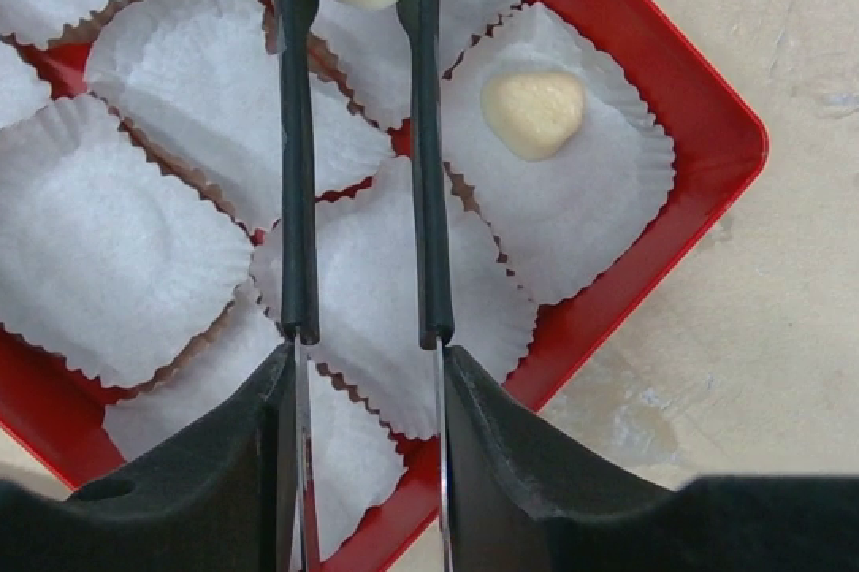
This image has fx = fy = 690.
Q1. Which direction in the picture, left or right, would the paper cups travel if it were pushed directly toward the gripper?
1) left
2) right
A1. 2

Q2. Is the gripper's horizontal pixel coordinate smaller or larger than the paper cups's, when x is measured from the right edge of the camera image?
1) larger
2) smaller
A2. 2

